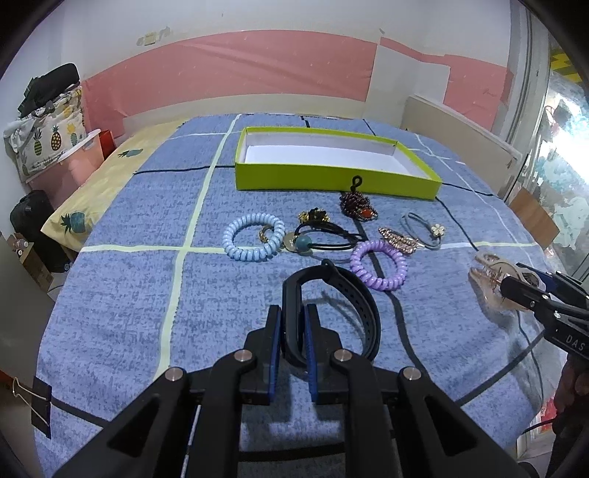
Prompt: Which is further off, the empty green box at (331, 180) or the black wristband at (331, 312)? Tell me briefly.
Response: That would be the empty green box.

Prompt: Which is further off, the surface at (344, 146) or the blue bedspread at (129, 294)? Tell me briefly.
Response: That would be the surface at (344, 146).

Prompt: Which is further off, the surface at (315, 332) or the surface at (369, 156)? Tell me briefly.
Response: That would be the surface at (369, 156).

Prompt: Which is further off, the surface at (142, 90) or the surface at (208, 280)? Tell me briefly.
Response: That would be the surface at (142, 90).

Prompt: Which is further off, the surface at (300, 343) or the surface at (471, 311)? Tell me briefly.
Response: That would be the surface at (471, 311).

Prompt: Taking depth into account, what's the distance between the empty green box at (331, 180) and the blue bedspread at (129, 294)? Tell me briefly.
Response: Looks like 23.3 centimeters.

